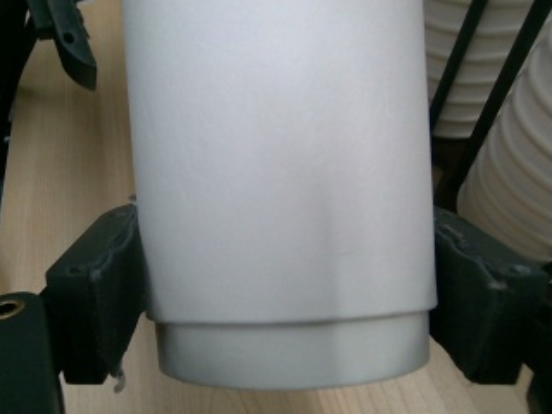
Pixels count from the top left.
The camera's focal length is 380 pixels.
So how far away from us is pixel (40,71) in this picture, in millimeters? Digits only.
343
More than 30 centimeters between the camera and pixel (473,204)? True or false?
false
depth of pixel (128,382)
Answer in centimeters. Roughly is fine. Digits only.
18
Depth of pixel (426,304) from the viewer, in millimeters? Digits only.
77
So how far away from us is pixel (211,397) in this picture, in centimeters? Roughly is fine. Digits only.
18
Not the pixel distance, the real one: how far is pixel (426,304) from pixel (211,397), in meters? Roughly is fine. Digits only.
0.14
